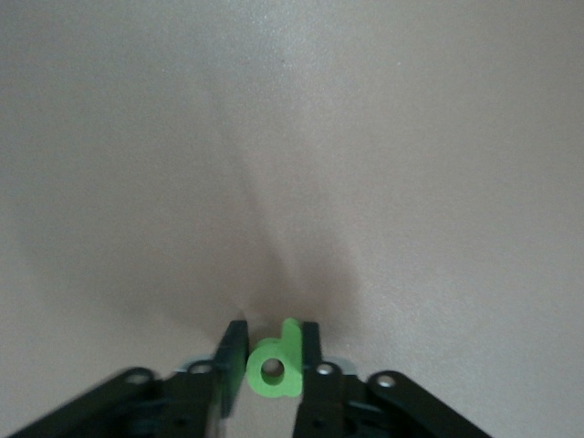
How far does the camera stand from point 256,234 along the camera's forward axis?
0.506ft

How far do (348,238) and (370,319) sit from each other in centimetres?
3.8

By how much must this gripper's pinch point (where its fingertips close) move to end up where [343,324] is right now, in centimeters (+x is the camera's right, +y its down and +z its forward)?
(3.2, -1.7, -0.7)

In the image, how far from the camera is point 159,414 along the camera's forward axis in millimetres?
106

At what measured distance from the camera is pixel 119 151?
15.1 centimetres

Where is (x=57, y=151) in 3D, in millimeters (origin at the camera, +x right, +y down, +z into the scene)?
(-102, -31, 151)

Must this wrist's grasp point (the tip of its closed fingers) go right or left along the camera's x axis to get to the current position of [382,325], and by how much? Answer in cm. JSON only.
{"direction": "right", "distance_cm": 5.0}

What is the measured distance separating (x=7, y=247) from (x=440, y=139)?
0.636 feet

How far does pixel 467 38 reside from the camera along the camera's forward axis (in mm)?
151

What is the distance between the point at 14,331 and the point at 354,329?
15.0 centimetres

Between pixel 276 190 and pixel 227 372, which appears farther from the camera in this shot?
pixel 276 190

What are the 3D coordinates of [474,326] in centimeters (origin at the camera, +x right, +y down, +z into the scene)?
(8.1, 4.7, 15.8)

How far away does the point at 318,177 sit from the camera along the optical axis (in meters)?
0.15

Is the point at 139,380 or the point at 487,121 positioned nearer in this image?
the point at 139,380

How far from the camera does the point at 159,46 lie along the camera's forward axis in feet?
0.49

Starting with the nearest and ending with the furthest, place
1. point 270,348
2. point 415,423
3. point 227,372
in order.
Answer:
point 415,423, point 227,372, point 270,348

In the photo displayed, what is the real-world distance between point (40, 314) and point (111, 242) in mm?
45

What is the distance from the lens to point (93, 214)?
0.15m

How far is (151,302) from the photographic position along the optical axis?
15.5cm

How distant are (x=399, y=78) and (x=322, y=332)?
0.380 feet

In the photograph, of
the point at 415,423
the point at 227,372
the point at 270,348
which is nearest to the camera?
the point at 415,423

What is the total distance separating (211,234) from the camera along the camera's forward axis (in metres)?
0.15

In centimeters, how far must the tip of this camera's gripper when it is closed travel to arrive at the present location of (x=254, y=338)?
1.5

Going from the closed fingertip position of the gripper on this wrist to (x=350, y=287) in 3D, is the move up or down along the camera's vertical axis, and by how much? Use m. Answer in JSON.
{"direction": "up", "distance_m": 0.034}

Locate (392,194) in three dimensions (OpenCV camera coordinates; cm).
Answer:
(4.3, -1.2, 15.4)

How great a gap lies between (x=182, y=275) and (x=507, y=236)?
14.5cm
